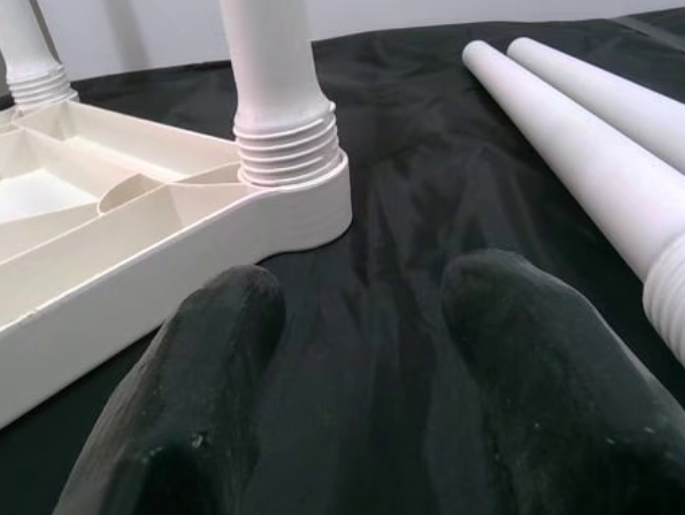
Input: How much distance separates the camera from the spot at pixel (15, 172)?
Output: Approximately 14.5 in.
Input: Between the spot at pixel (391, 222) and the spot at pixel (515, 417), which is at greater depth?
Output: The spot at pixel (391, 222) is further.
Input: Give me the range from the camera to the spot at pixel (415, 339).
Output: The spot at pixel (415, 339) sits about 7.1 in away.
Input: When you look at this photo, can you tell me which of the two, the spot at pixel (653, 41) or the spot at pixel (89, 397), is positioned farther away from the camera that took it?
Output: The farther one is the spot at pixel (653, 41).
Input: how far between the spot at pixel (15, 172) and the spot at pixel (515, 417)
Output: I get 15.6 in.
